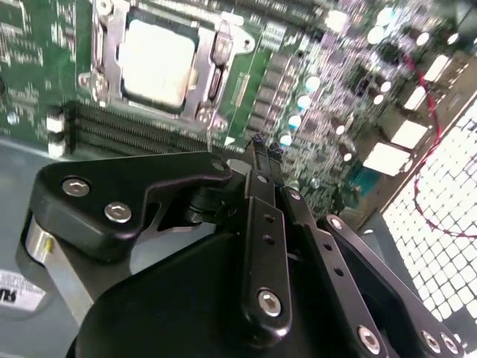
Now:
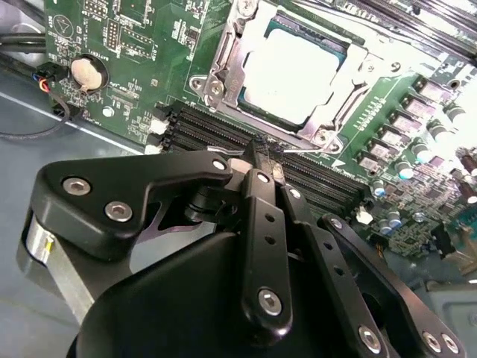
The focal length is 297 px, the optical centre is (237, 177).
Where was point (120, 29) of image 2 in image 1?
[4, 39]
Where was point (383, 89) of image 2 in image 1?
[244, 66]
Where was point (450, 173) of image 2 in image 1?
[326, 136]
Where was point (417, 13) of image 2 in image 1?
out of view
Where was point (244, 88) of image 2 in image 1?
[122, 80]
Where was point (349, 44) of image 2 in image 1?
[198, 27]
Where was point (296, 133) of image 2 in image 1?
[179, 116]
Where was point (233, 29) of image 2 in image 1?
[99, 26]
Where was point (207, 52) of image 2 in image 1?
[86, 51]
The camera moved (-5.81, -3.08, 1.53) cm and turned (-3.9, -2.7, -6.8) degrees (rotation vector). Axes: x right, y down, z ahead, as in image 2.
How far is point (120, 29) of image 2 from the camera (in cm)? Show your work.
In image 1: (4, 39)
Lens distortion: small
Corrected for the turn = (4, 39) rotated by (3.9, 2.7, 6.8) degrees = (37, -7)
Shift in x = 37 − 120 = -83 px
Pixels from centre = 37 − 237 = -200 px
Depth = (focal length × move right − pixels from centre × move ahead) ÷ shift = (297 × (-5.81) − (-200) × 1.53) ÷ (-83) = (-1725.57 − (-306)) ÷ (-83) = -1419.57 ÷ (-83) = 17.1 cm
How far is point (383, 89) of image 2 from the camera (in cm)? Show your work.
In image 1: (244, 66)
Lens distortion: small
Corrected for the turn = (244, 66) rotated by (3.9, 2.7, 6.8) degrees = (273, 44)
Shift in x = 273 − 383 = -110 px
Pixels from centre = 273 − 237 = 36 px
Depth = (focal length × move right − pixels from centre × move ahead) ÷ shift = (297 × (-5.81) − 36 × 1.53) ÷ (-110) = (-1725.57 − 55.08) ÷ (-110) = -1780.65 ÷ (-110) = 16.2 cm
